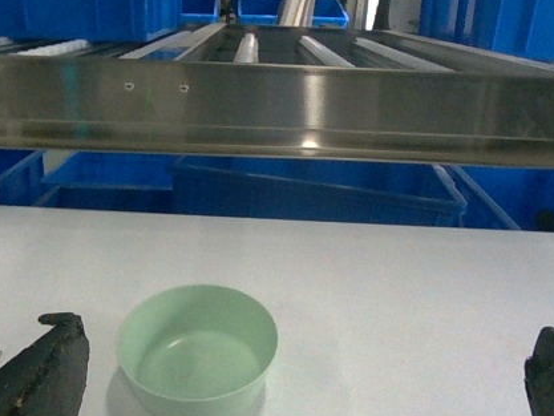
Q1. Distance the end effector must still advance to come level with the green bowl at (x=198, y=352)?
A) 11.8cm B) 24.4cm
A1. B

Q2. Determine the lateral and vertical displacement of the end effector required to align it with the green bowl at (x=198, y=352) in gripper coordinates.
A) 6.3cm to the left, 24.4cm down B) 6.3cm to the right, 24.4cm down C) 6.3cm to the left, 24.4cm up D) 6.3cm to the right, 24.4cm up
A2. A

